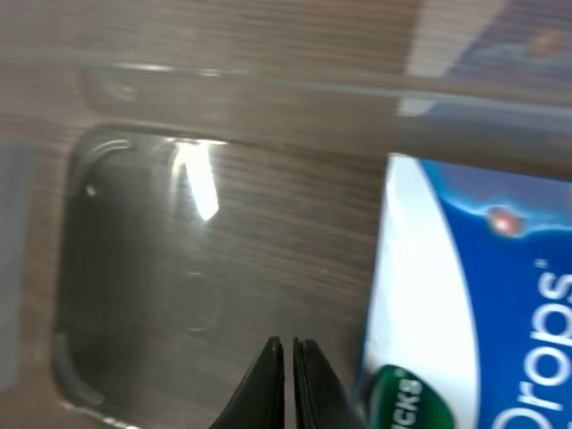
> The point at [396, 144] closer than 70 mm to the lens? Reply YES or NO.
NO
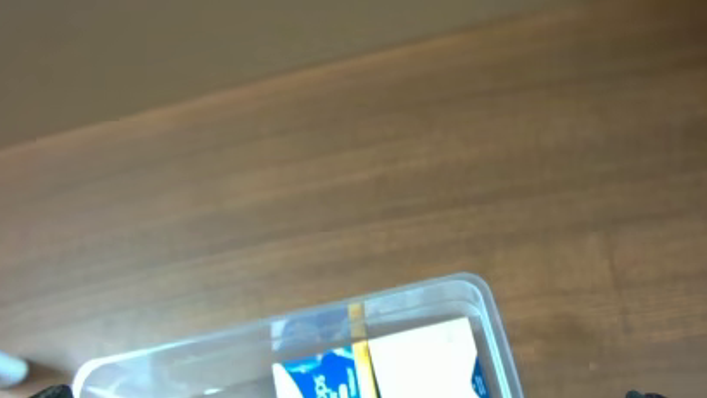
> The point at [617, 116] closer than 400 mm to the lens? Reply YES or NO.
NO
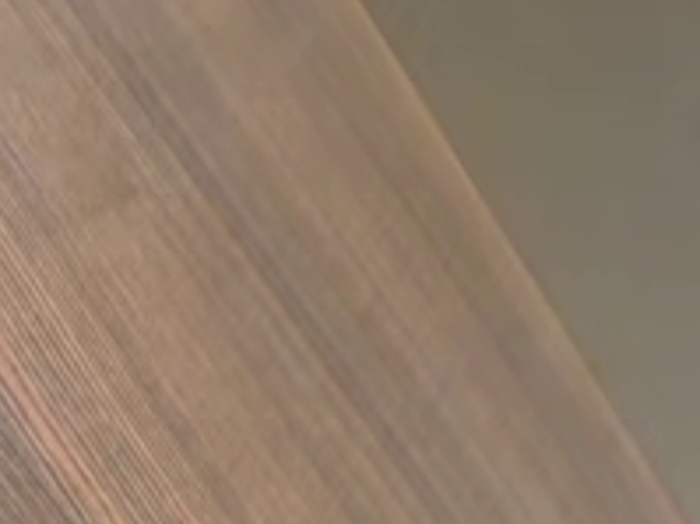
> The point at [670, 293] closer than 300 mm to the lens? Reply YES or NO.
NO
